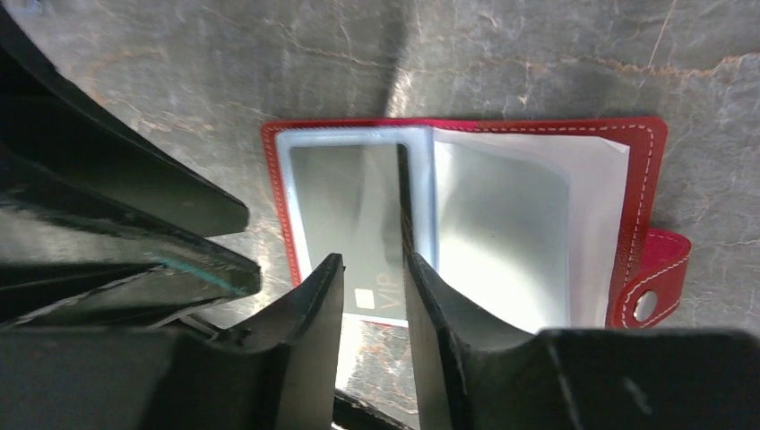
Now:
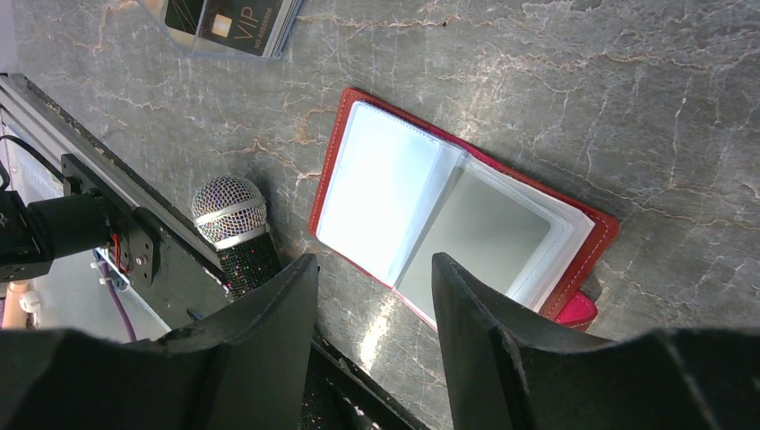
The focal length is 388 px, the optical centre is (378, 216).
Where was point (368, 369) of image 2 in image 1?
hidden
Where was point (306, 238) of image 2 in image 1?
hidden
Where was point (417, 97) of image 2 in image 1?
[177, 16]
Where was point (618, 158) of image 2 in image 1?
[369, 23]
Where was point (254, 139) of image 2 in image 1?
hidden
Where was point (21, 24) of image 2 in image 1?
out of view
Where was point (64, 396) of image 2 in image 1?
on the gripper
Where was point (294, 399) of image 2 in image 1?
on the gripper
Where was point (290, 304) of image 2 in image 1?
on the gripper
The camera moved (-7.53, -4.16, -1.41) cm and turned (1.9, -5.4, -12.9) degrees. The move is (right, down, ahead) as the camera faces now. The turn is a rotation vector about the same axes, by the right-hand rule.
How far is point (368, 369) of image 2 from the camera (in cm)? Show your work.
Same point in image 1: hidden, so can't triangulate
Depth ≈ 27.9 cm
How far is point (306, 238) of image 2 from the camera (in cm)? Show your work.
Same point in image 1: hidden, so can't triangulate
Depth ≈ 28.1 cm
